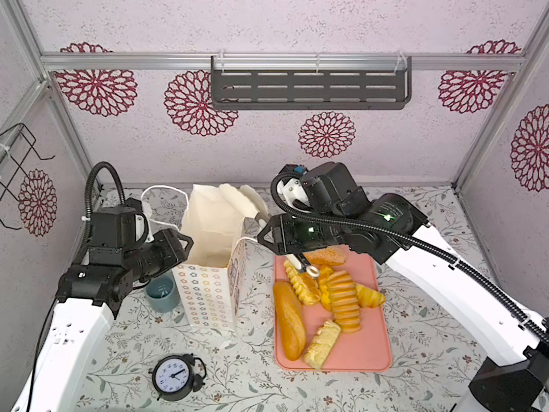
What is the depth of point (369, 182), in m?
1.27
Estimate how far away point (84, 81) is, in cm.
100.3
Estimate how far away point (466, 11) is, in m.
0.88
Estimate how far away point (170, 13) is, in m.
0.88
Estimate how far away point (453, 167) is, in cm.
124.5
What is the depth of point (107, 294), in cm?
50.7
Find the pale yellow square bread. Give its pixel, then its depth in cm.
(320, 349), 84.1 cm
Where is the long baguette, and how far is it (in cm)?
(291, 314), 89.8 cm
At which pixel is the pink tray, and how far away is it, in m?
(366, 349), 0.893 m
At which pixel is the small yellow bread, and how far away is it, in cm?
(367, 298), 91.8 cm
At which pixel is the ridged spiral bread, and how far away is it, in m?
(347, 315), 0.909 m
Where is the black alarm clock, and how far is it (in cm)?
(176, 377), 83.2 cm
